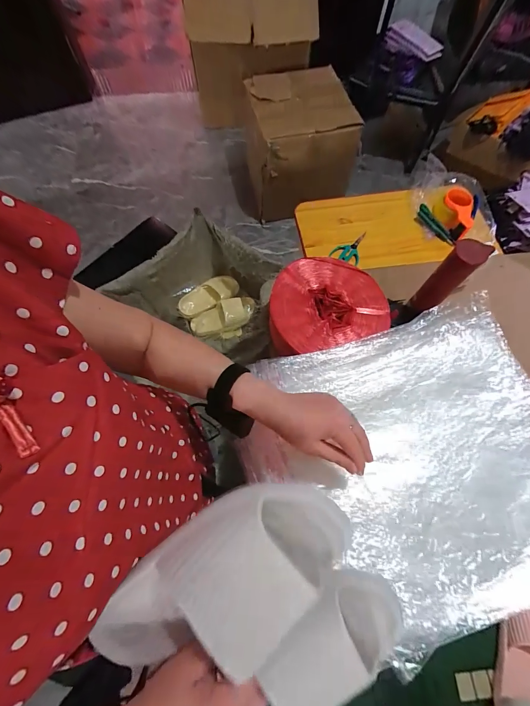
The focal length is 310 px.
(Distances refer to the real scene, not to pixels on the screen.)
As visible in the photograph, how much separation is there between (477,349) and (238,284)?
0.905m

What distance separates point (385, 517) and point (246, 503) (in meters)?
0.242

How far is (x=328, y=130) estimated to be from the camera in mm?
1380

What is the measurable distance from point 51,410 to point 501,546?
0.531 m

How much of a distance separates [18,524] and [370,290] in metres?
0.707

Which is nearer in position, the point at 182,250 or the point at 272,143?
the point at 182,250

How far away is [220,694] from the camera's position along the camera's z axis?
243 mm

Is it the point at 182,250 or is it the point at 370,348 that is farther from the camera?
the point at 182,250

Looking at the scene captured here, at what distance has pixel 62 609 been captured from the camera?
0.214 meters

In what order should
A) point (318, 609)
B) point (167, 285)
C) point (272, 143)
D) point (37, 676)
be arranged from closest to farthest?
point (37, 676) < point (318, 609) < point (167, 285) < point (272, 143)

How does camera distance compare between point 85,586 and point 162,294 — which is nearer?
point 85,586

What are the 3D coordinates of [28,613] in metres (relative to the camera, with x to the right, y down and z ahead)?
(-0.150, 0.166, 0.194)

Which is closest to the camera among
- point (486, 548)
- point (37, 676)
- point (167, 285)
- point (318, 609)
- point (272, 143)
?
point (37, 676)

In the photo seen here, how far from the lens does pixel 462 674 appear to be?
0.575 metres

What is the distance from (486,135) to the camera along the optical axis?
1.696m

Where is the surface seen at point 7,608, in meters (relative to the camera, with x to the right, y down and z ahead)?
(-0.154, 0.153, 0.184)

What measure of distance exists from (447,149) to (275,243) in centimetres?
120.4

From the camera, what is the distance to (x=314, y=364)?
0.505m

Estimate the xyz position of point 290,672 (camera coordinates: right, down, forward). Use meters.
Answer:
(0.021, 0.264, 0.253)

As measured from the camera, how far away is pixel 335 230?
0.952 meters

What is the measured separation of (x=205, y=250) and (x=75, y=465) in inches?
39.01

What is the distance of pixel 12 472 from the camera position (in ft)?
0.635

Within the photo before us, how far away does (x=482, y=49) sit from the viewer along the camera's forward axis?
1900mm
